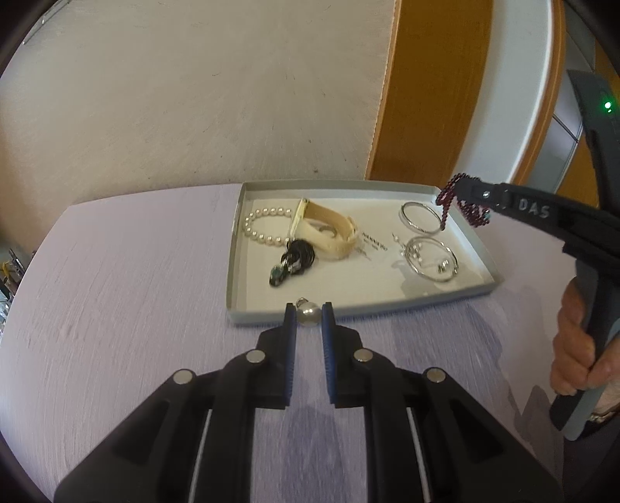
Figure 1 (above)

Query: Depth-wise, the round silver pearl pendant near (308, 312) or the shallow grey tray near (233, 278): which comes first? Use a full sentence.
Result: Of the round silver pearl pendant near (308, 312) and the shallow grey tray near (233, 278), the shallower in depth is the round silver pearl pendant.
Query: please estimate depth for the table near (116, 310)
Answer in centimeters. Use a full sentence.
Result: The table near (116, 310) lies at roughly 18.0 centimetres from the camera.
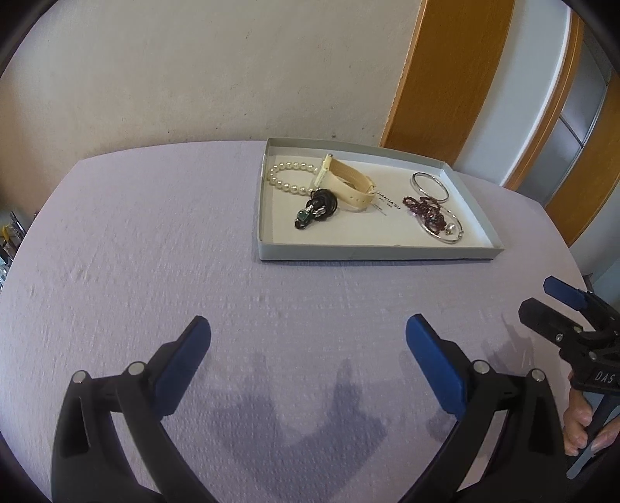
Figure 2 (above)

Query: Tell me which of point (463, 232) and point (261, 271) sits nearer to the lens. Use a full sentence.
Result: Point (463, 232) and point (261, 271) differ in depth, and the closer of them is point (261, 271).
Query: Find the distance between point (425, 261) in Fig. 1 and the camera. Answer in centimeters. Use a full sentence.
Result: The distance between the lens and point (425, 261) in Fig. 1 is 25.5 centimetres.
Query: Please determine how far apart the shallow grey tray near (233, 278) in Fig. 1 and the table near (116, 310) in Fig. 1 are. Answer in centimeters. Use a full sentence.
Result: The actual distance between the shallow grey tray near (233, 278) in Fig. 1 and the table near (116, 310) in Fig. 1 is close to 13.7 centimetres.
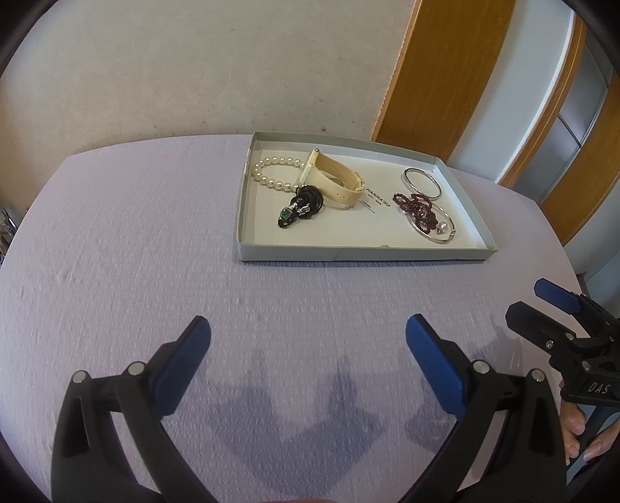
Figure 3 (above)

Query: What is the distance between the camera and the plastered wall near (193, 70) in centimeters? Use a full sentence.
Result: Measured from the camera, the plastered wall near (193, 70) is 23.5 centimetres away.
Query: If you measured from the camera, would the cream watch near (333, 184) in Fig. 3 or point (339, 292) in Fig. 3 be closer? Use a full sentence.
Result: Of the cream watch near (333, 184) in Fig. 3 and point (339, 292) in Fig. 3, the one in front from the camera's view is point (339, 292) in Fig. 3.
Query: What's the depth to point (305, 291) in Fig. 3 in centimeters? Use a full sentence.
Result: The z-distance from the camera to point (305, 291) in Fig. 3 is 19.3 centimetres.
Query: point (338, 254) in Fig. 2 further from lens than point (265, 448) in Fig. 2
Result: yes
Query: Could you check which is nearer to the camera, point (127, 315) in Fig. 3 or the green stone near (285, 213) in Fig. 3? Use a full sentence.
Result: The nearer to the camera, of point (127, 315) in Fig. 3 and the green stone near (285, 213) in Fig. 3, is point (127, 315) in Fig. 3.
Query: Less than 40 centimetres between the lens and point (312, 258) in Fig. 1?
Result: yes
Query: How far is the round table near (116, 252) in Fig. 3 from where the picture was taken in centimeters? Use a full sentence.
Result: The picture puts the round table near (116, 252) in Fig. 3 at a depth of 17.9 centimetres.
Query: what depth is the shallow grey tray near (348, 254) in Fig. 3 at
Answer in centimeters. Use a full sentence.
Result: Measured from the camera, the shallow grey tray near (348, 254) in Fig. 3 is 20.0 centimetres away.
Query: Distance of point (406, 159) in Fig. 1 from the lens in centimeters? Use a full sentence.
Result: Looking through the camera, point (406, 159) in Fig. 1 is about 33.6 centimetres away.
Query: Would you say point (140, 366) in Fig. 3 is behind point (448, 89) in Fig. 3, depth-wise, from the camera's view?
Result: no
